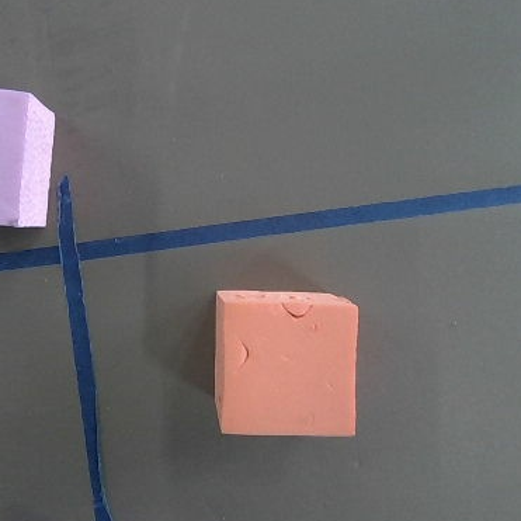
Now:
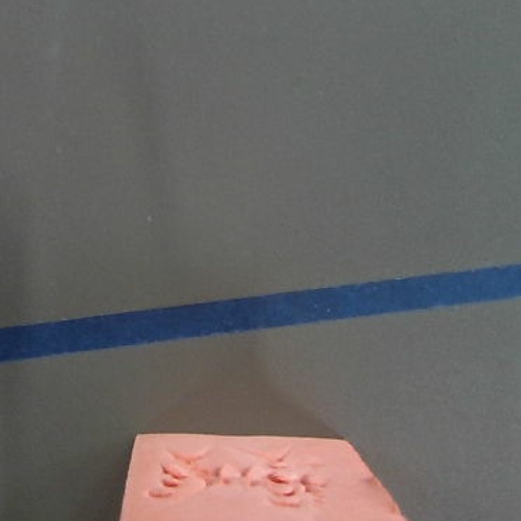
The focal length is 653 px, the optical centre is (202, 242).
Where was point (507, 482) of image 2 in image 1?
[418, 317]
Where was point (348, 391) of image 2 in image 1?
[330, 267]
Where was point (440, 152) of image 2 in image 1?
[376, 138]
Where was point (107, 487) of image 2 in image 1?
[201, 320]
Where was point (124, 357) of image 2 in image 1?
[209, 249]
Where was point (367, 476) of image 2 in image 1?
[338, 298]
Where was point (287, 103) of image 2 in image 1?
[294, 113]
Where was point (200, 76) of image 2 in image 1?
[248, 100]
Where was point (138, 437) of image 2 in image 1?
[217, 291]
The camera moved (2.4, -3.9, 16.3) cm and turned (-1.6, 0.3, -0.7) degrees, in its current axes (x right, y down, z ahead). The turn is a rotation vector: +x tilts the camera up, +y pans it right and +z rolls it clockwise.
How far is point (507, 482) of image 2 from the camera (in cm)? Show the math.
Match in image 1: (418, 317)
Lens distortion: small
With the camera's turn undone = (418, 317) rotated by (1.6, -0.3, 0.7) degrees = (413, 301)
Shift in y = 301 − 482 = -181 px
Pixels from centre = 301 − 242 = 59 px
Depth = (focal length × move down − pixels from centre × move ahead) / shift = (653 × (-3.9) − 59 × 16.3) / (-181) = (-2546.7 − 961.7) / (-181) = -3508.4 / (-181) = 19.4 cm
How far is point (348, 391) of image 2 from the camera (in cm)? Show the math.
Match in image 1: (330, 267)
Lens distortion: small
With the camera's turn undone = (330, 267) rotated by (1.6, -0.3, 0.7) degrees = (326, 250)
Shift in y = 250 − 391 = -141 px
Pixels from centre = 250 − 242 = 8 px
Depth = (focal length × move down − pixels from centre × move ahead) / shift = (653 × (-3.9) − 8 × 16.3) / (-141) = (-2546.7 − 130.4) / (-141) = -2677.1 / (-141) = 19.0 cm
